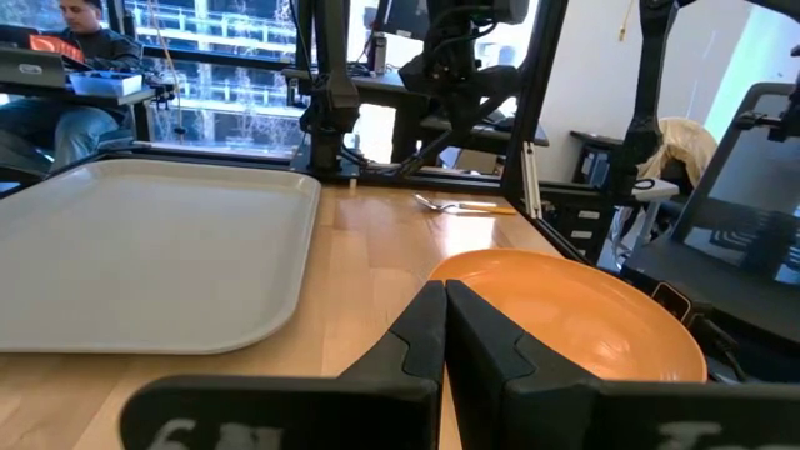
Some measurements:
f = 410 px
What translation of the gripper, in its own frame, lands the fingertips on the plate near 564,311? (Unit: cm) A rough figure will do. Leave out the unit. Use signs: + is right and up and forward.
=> [16, -17, 27]
